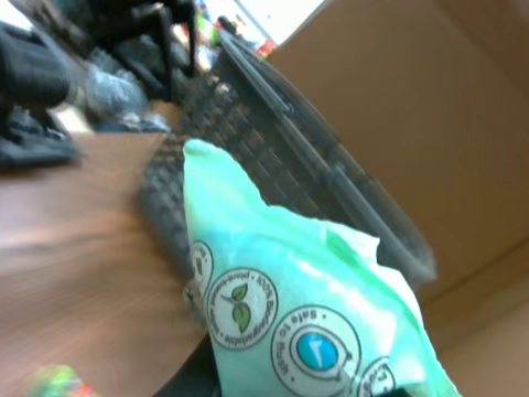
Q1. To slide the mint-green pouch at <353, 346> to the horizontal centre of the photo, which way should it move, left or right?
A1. Left.

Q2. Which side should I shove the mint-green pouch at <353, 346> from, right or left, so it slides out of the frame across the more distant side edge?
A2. Right.

